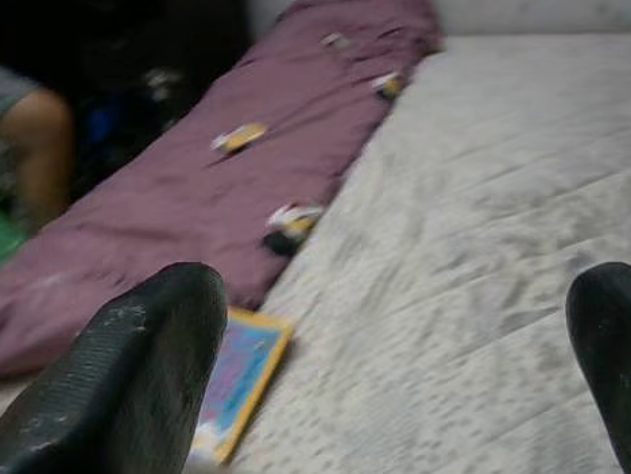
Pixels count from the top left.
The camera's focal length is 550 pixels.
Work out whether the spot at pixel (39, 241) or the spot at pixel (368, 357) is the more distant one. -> the spot at pixel (39, 241)
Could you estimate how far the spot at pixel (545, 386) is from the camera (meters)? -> 0.480 meters
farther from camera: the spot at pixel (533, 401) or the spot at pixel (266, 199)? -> the spot at pixel (266, 199)
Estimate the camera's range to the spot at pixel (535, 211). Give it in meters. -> 0.713 meters
